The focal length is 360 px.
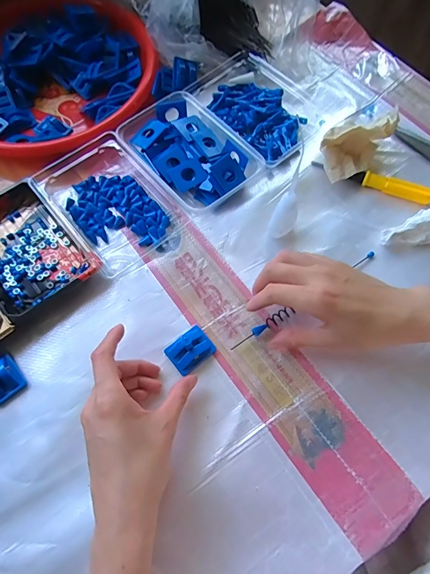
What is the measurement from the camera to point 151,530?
0.259m

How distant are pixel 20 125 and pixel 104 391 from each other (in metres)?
0.406

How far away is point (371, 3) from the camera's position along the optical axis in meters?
1.295

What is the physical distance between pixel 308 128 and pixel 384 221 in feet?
0.557

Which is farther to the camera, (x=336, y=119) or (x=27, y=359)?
(x=336, y=119)

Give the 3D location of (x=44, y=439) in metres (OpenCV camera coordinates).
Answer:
(-0.163, 0.146, 0.342)

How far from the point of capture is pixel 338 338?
322 millimetres

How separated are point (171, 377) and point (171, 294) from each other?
9.1cm

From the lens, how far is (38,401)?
14.01 inches

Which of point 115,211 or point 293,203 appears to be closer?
point 293,203

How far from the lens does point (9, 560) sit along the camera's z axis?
0.301 m

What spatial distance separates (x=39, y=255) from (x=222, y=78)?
1.173 ft

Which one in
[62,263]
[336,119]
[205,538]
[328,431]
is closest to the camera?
[205,538]

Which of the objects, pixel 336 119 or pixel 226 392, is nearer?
pixel 226 392

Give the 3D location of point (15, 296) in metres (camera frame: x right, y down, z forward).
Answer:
(-0.221, 0.010, 0.395)

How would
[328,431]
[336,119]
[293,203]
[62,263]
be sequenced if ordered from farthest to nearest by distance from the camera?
[336,119], [62,263], [293,203], [328,431]

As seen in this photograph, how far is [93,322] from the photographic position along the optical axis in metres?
0.385

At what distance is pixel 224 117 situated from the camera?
0.481 meters

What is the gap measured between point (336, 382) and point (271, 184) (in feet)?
0.819

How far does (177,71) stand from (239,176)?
19.4 centimetres

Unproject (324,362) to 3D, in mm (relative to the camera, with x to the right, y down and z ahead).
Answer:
(110, 75, 358)

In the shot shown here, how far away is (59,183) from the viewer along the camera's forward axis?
0.461 m

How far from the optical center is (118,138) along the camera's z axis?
1.442 feet
